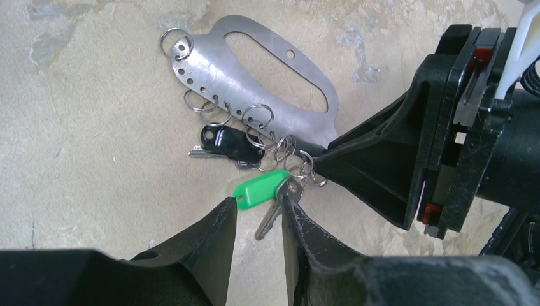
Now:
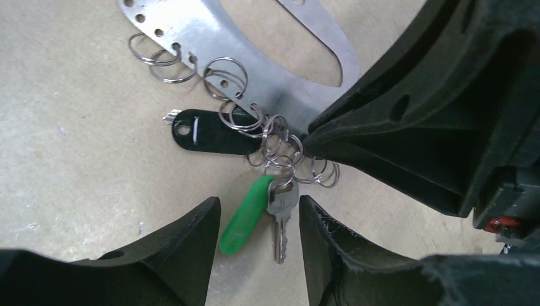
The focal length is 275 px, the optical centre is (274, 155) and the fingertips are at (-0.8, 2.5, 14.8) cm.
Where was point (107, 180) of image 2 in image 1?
[134, 204]
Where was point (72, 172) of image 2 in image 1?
[112, 192]
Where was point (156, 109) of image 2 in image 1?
[191, 142]
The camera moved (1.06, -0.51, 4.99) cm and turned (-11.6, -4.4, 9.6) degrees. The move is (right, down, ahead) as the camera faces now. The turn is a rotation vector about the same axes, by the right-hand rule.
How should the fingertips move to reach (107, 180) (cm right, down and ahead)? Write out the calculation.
In image 1: (134, 204)
Lens distortion: small
Corrected for the turn = (134, 204) rotated by (11.6, 4.4, -9.6) degrees = (167, 167)
Disparity in x = 167 - 107 = 60 px
Pixels from centre = 167 - 274 = -107 px
Depth = (focal length · move right - pixels from centre · move ahead) / disparity = (275 · 1.06 - (-107) · 4.99) / 60 = (291.5 - (-533.93)) / 60 = 825.43 / 60 = 13.8 cm
Right of the camera = (x - centre x) · depth / focal length = (107 - 274) · 13.8 / 275 = -8.4 cm
Down from the camera = (y - centre y) · depth / focal length = (180 - 155) · 13.8 / 275 = 1.3 cm
From the fingertips = (right, down, depth) - fingertips = (-8.4, 1.3, 13.8) - (-0.8, 2.5, 14.8) = (-7.6, -1.2, -1.0) cm
If I closed now, would that point be between the fingertips? no
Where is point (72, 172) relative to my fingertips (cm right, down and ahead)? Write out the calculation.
In image 1: (112, 192)
Lens distortion: small
Corrected for the turn = (112, 192) rotated by (11.6, 4.4, -9.6) degrees = (145, 159)
Disparity in x = 145 - 72 = 73 px
Pixels from centre = 145 - 274 = -129 px
Depth = (focal length · move right - pixels from centre · move ahead) / disparity = (275 · 1.06 - (-129) · 4.99) / 73 = (291.5 - (-643.71)) / 73 = 935.21 / 73 = 12.8 cm
Right of the camera = (x - centre x) · depth / focal length = (72 - 274) · 12.8 / 275 = -9.4 cm
Down from the camera = (y - centre y) · depth / focal length = (172 - 155) · 12.8 / 275 = 0.8 cm
From the fingertips = (right, down, depth) - fingertips = (-9.4, 0.8, 12.8) - (-0.8, 2.5, 14.8) = (-8.6, -1.7, -2.0) cm
If I closed now, would that point be between the fingertips? no
